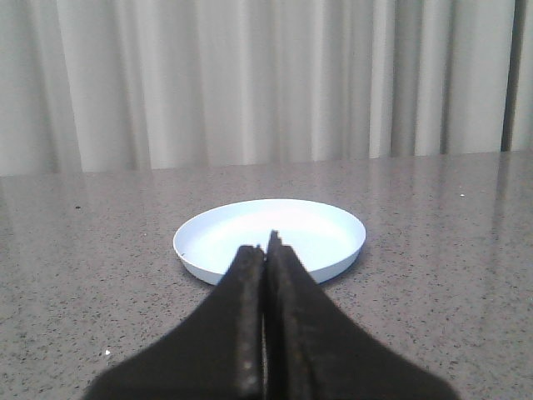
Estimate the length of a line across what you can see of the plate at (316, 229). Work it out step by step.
Real size ≈ 18.0 cm
Edge pixels: (172, 242), (365, 241)
Size in the image = √((365 − 172)² + (242 − 241)²) = 193 px
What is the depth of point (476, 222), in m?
0.45
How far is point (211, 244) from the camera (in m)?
0.42
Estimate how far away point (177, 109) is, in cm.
73.2
